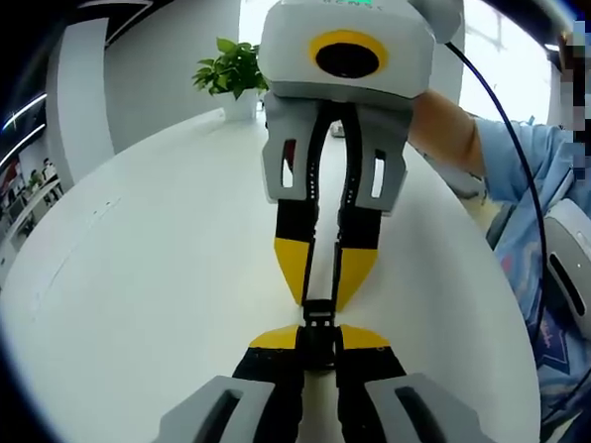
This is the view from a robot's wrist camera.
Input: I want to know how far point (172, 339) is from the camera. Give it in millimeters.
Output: About 110 millimeters
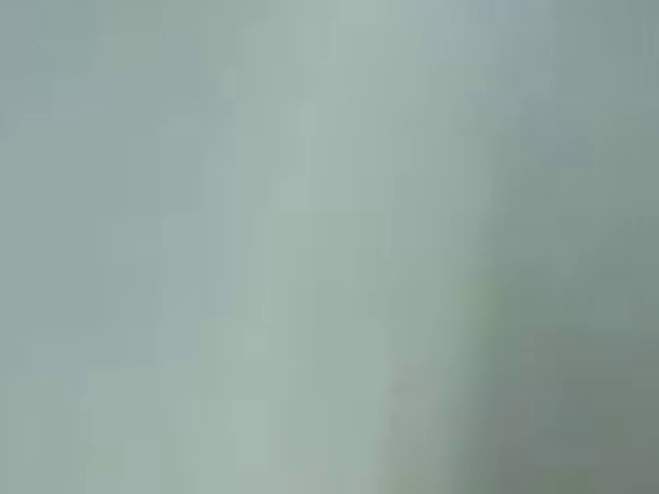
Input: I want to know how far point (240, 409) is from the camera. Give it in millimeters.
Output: About 123 millimeters
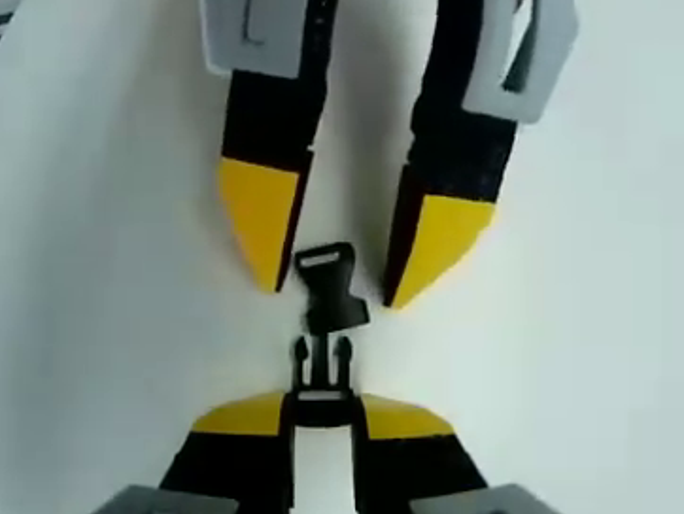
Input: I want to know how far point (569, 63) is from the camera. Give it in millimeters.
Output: About 156 millimeters
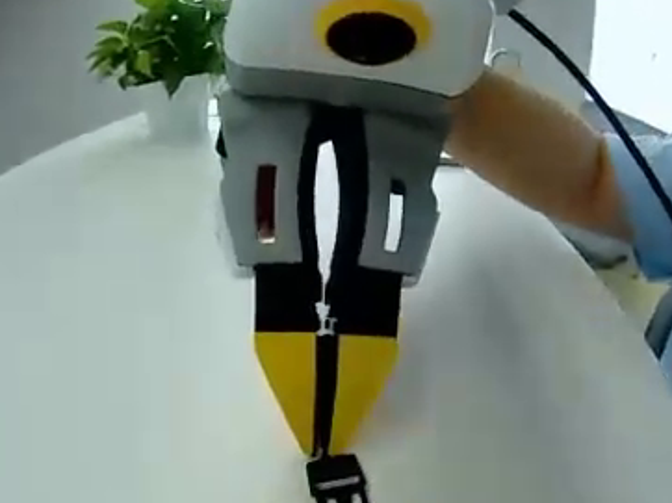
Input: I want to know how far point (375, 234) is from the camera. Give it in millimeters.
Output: About 131 millimeters
